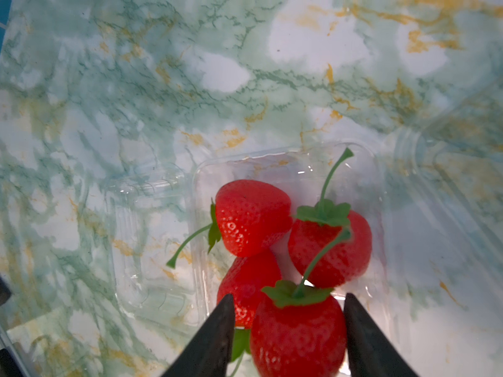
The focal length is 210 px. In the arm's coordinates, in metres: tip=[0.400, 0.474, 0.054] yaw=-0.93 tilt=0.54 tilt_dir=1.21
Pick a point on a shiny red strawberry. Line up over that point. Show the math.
Shiny red strawberry: at (253, 272)
Where the gripper would land: (284, 305)
Offset right in the image ~ -0.021 m
Offset up in the image ~ 0.007 m
Image right, in the arm's axes = (cos(yaw), sin(yaw)) = (cos(-0.93), sin(-0.93)) = (0.598, -0.802)
Image up, in the arm's axes = (-sin(yaw), cos(yaw)) = (0.802, 0.598)
Move = offset right * image right + offset up * image up = -0.021 * (0.598, -0.802) + 0.007 * (0.802, 0.598) = (-0.007, 0.021) m
Goal = tip + move = (0.400, 0.474) + (-0.007, 0.021) = (0.393, 0.495) m
Distance to move = sqrt((-0.007)**2 + 0.021**2) = 0.022 m
Already lined up (within 0.02 m)? 0.022 >= 0.02, so no
